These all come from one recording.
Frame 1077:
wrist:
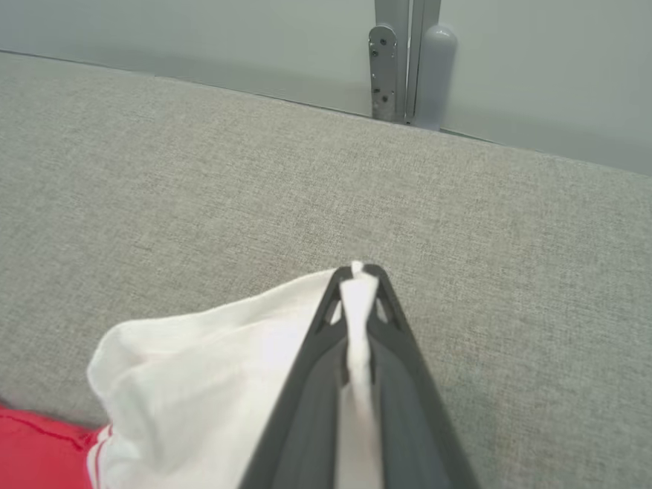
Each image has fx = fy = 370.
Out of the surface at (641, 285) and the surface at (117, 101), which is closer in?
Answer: The surface at (641, 285).
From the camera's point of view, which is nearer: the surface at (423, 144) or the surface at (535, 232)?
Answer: The surface at (535, 232).
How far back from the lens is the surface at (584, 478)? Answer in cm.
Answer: Roughly 14.2 centimetres.
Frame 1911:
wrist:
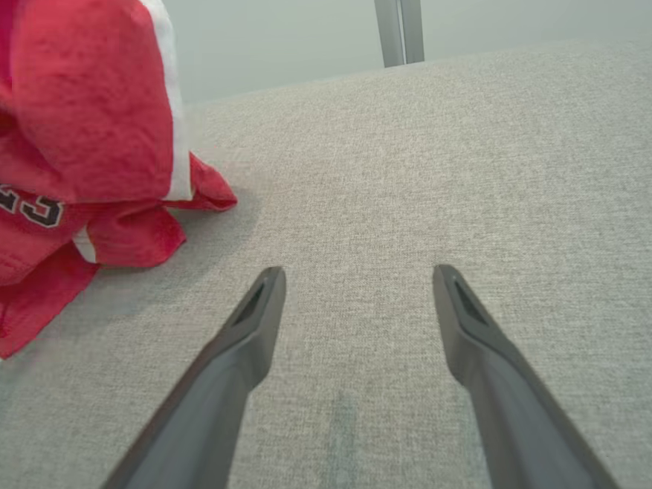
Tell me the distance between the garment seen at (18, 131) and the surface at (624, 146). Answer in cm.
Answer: Roughly 30.1 centimetres.
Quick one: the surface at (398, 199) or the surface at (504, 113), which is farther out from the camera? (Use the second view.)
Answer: The surface at (504, 113).
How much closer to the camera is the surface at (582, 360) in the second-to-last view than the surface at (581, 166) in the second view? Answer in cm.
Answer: 3.2 centimetres.
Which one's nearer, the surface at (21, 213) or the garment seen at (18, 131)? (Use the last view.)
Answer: The garment seen at (18, 131).
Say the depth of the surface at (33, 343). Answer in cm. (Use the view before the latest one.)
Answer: Roughly 18.5 centimetres.
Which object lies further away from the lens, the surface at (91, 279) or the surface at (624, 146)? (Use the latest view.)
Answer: The surface at (91, 279).
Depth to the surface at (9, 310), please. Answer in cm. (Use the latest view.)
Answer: Roughly 20.6 centimetres.
